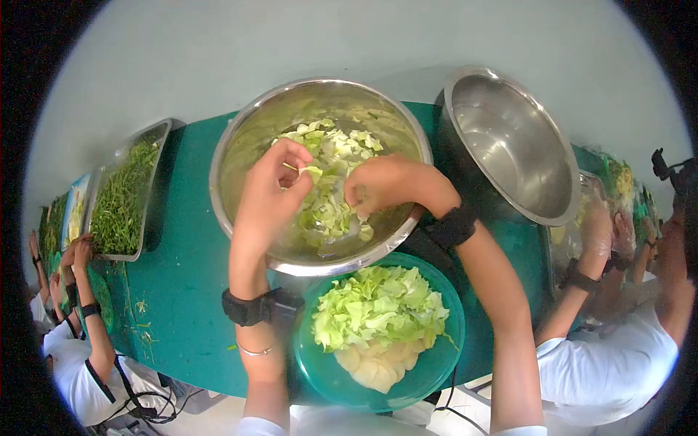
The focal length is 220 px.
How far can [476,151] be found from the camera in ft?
1.39

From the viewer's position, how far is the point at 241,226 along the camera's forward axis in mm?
189

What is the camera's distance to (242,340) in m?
0.24

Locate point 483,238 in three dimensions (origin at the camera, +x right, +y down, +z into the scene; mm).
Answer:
(134, 7, 221)

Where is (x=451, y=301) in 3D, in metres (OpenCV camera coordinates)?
(0.128, 0.100, 0.291)

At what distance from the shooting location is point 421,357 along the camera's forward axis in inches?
12.70

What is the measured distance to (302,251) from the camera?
32.9 cm

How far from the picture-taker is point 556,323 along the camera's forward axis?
0.31 meters

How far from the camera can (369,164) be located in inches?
10.87

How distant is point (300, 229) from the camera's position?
0.33m

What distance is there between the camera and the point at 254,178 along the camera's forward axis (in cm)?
19.1

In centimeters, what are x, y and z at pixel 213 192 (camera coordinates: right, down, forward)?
(-19.2, -5.1, 24.2)

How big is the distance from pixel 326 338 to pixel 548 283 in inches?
18.57
